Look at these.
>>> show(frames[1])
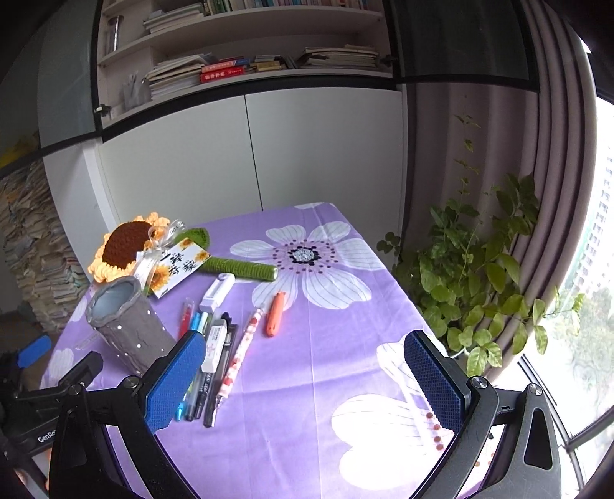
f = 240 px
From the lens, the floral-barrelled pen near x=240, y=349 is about 228 millimeters away.
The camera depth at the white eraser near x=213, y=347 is 214 millimeters.
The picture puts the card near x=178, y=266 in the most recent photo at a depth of 332 millimeters.
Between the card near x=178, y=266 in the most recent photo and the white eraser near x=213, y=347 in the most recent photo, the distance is 177 millimeters.
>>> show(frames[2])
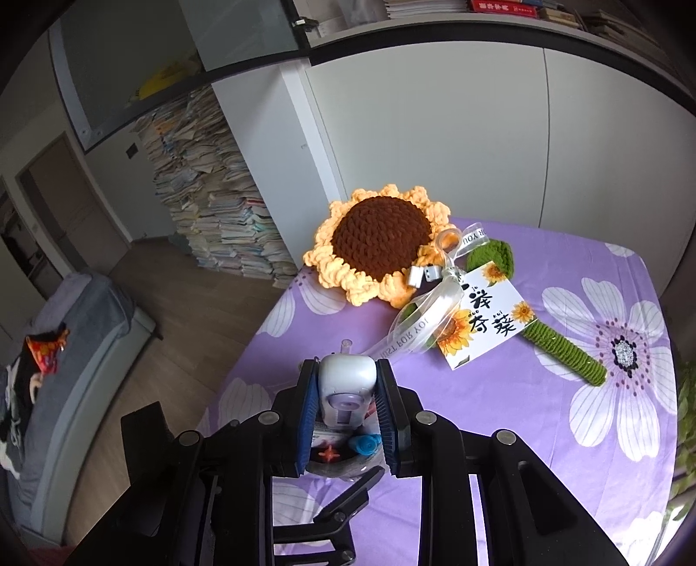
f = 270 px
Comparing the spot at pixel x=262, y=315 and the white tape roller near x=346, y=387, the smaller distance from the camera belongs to the white tape roller near x=346, y=387.
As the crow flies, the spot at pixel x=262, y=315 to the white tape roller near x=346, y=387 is 1084 millimeters.
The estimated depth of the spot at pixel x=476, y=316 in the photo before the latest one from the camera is 434 millimeters.
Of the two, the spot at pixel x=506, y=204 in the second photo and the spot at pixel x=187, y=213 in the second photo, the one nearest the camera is the spot at pixel x=506, y=204 in the second photo.
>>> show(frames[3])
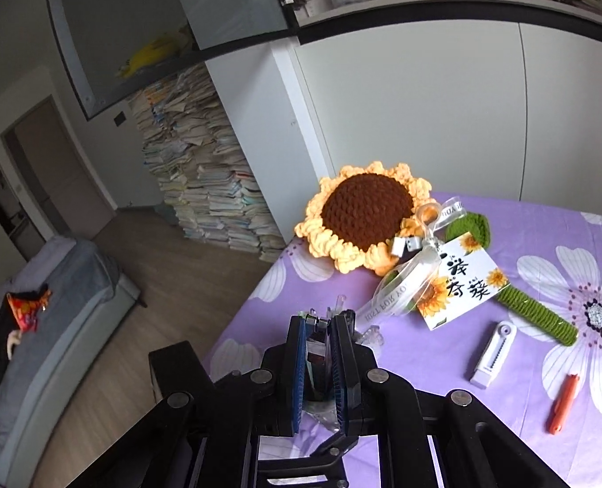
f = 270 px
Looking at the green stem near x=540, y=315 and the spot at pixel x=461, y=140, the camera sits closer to the green stem near x=540, y=315.
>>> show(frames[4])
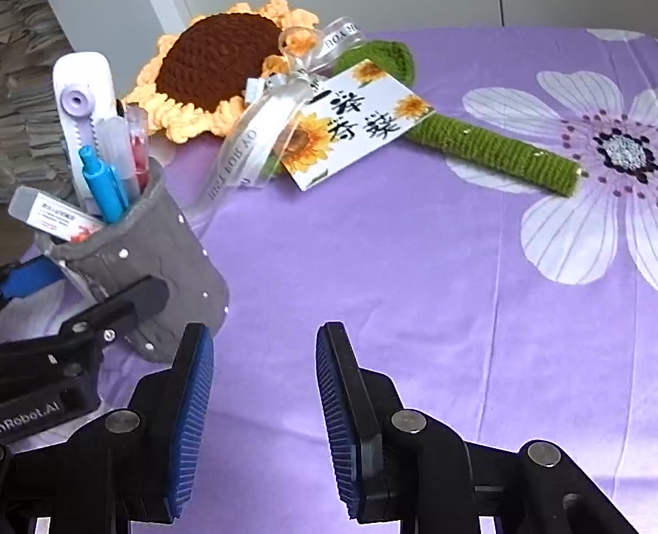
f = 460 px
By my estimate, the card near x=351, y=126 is 303 millimeters from the camera.
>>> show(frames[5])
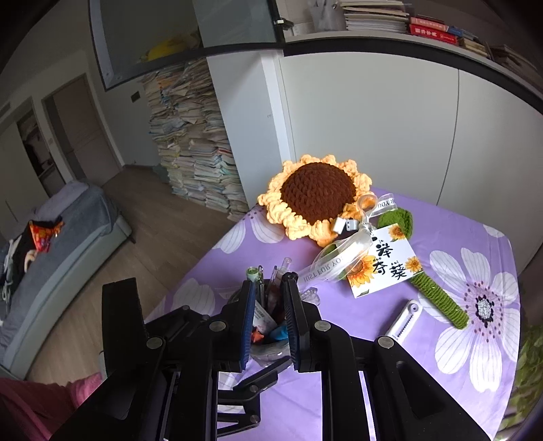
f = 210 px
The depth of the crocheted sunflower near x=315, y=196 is 315 millimeters.
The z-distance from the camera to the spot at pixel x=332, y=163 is 391 millimeters.
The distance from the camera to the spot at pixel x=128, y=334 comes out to 78 millimeters.
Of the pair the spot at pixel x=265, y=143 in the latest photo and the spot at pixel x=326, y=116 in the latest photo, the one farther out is the spot at pixel x=265, y=143 in the latest photo.
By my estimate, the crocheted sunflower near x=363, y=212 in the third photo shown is 338 millimeters from the camera.
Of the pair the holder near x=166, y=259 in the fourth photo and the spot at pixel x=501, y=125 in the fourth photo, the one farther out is the spot at pixel x=501, y=125 in the fourth photo.
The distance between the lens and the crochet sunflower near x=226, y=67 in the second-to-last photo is 348 millimeters.
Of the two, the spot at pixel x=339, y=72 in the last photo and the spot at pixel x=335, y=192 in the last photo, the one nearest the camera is the spot at pixel x=335, y=192 in the last photo.
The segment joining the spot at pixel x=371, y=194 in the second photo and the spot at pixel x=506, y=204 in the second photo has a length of 365 millimeters.
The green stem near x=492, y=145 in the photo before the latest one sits 268 millimeters from the camera.
